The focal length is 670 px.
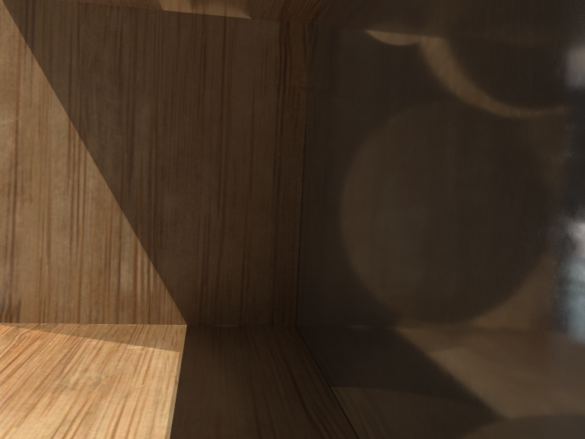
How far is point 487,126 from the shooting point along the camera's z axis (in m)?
0.21

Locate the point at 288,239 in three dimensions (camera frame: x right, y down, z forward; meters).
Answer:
(0.00, 0.02, 0.63)

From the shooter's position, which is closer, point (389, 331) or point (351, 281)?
point (389, 331)

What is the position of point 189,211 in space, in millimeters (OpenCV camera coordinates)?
(-94, -7, 618)

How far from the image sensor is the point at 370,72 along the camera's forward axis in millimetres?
372

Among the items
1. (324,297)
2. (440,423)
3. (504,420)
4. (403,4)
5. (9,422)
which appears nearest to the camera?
(504,420)

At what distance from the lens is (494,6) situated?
206mm

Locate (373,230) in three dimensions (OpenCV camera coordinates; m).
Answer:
(0.04, 0.01, 0.35)

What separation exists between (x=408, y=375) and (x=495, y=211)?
0.35ft

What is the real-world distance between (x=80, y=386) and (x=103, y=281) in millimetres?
184

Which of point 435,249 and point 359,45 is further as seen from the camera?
point 359,45

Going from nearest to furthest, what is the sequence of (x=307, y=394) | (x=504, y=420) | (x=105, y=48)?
1. (x=504, y=420)
2. (x=307, y=394)
3. (x=105, y=48)

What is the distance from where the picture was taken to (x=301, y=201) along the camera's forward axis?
2.07 feet

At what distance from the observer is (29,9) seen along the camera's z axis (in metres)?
0.59

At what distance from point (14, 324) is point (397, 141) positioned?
1.41 feet

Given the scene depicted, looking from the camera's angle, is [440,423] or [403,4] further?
[403,4]

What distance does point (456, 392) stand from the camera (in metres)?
0.23

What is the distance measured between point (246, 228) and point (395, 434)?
1.15ft

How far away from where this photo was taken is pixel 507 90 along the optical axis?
7.6 inches

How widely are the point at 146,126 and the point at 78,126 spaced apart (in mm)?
58

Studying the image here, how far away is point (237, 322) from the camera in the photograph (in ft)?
2.07

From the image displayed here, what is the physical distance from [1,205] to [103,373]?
212mm

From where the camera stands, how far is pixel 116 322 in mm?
618
